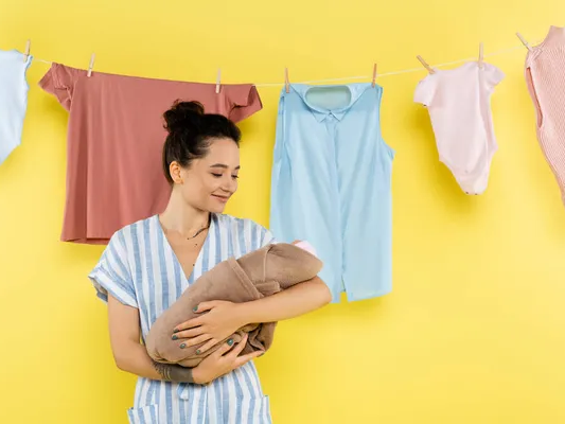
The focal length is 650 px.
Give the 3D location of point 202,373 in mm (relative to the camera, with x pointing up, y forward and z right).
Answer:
(-331, 1336, -163)

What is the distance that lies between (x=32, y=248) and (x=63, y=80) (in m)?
0.57

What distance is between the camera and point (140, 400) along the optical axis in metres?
1.43

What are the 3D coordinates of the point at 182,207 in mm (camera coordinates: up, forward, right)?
(11, 1533, -234)

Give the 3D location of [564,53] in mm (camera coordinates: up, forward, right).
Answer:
(505, 2063, 898)

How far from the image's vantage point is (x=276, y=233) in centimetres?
221

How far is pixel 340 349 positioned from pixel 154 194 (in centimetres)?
86

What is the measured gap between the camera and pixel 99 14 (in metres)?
2.33

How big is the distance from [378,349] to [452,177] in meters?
0.69

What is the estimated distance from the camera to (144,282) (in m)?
1.45

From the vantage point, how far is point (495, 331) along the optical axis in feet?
7.70

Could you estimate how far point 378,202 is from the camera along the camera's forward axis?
2.21 m

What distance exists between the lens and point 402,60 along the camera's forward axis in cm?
244

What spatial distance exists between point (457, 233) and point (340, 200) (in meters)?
0.48

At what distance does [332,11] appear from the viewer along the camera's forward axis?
2.45 m

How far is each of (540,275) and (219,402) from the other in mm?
1440

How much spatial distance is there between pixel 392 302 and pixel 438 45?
0.98 metres

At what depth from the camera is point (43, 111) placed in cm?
226
